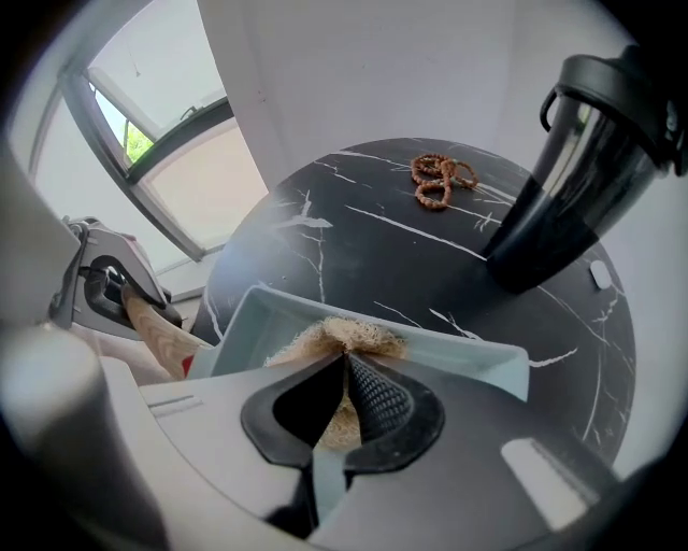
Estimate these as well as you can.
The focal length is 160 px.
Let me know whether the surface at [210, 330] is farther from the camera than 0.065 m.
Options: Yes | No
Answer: Yes
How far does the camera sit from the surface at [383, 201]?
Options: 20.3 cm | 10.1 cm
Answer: 20.3 cm
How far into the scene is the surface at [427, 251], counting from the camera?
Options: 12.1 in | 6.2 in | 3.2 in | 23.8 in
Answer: 6.2 in
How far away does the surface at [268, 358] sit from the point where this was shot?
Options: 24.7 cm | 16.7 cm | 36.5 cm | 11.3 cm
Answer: 11.3 cm
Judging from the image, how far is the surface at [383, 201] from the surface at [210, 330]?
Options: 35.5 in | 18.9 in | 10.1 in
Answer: 10.1 in
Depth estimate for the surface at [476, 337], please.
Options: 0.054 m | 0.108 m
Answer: 0.108 m
